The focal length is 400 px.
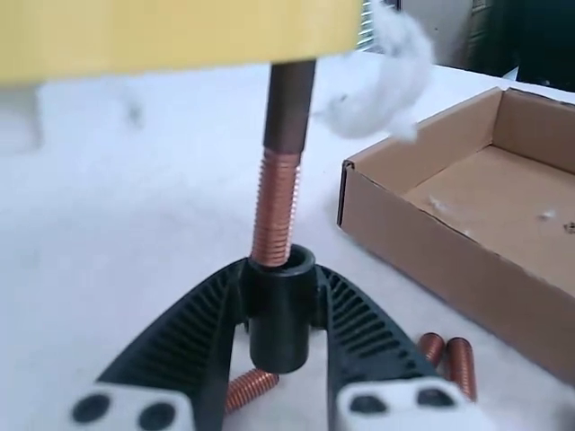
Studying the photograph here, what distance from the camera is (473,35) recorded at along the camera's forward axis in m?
0.983

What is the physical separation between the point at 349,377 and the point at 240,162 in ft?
0.767

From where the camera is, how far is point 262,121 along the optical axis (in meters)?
0.354

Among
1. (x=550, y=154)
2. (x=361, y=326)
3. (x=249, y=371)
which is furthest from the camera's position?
(x=550, y=154)

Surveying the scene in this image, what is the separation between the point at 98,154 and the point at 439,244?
268 mm

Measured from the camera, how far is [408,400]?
75 mm

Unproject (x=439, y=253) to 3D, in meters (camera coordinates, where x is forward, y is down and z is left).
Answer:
(0.168, 0.016, -0.059)

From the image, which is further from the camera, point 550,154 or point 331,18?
point 550,154

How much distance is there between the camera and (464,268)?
0.161m

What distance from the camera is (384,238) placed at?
192 millimetres

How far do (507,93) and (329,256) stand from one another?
160mm

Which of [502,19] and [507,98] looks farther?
[502,19]

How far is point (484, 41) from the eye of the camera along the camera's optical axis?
3.371ft

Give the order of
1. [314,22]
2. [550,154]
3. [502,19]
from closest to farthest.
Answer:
[314,22], [550,154], [502,19]

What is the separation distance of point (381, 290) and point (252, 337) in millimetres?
88

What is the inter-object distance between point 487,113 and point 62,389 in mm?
269

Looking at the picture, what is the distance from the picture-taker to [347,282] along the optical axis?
0.116m

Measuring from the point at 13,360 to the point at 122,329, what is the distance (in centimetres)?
4.4

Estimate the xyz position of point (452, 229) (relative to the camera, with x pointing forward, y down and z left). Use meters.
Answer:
(0.158, 0.005, -0.060)

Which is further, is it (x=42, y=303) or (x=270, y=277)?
(x=42, y=303)

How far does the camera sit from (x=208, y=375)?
8.3 centimetres

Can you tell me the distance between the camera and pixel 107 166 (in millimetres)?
300

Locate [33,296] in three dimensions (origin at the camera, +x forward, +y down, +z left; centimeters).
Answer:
(19.6, 3.9, 12.7)
